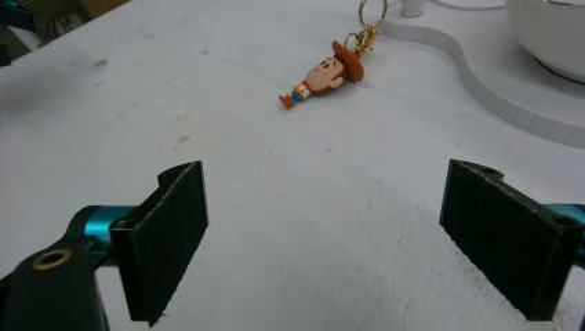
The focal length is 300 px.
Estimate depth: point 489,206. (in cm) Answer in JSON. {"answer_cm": 8.1}
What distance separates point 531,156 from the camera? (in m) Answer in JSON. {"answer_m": 0.179}
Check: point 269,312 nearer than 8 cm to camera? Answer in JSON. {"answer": false}
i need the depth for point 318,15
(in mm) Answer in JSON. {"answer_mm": 349}
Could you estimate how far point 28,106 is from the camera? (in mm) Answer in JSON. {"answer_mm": 357}
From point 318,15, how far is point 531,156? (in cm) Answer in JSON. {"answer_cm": 26.6}
